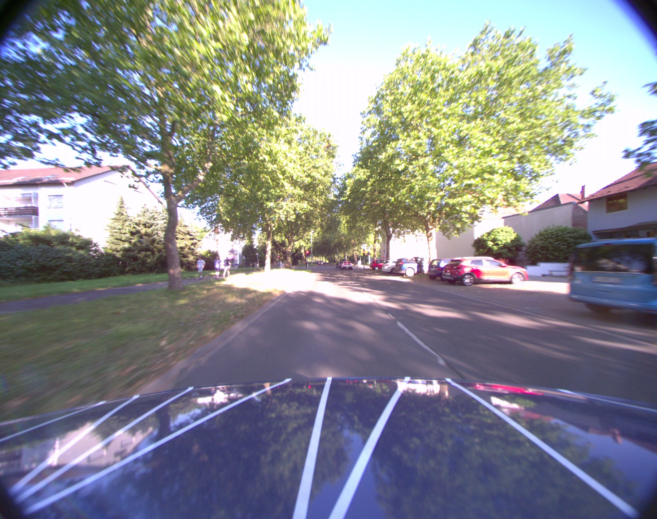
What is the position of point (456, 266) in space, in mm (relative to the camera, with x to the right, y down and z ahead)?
(6775, 225, 12350)

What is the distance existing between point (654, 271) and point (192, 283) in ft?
62.2

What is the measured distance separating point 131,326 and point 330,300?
6250 millimetres

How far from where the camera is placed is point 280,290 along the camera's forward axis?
40.4 feet

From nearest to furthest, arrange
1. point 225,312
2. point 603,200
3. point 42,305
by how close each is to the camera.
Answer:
point 225,312 → point 42,305 → point 603,200

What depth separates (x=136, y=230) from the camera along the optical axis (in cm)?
2571

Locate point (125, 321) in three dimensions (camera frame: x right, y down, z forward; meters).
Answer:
(-5.01, 1.46, 5.67)

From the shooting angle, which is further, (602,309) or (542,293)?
(542,293)

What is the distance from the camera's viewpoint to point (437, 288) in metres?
12.6

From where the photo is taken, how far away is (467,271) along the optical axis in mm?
11856

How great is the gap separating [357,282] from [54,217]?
3379cm

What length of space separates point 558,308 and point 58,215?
1632 inches

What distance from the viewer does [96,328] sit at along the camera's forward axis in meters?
5.12

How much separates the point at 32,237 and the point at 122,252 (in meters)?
7.80

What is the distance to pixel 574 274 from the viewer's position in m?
5.61

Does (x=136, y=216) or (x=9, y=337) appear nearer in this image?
(x=9, y=337)

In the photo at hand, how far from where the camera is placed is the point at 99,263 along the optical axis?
21.3 meters

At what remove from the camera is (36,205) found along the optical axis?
82.4ft

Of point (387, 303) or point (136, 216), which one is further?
point (136, 216)

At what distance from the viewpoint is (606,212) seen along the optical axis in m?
17.5

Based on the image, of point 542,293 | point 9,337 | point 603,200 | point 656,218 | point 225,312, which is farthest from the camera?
point 603,200

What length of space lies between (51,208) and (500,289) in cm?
4214

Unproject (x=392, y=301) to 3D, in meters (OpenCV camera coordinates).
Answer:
(2.50, 1.57, 9.19)
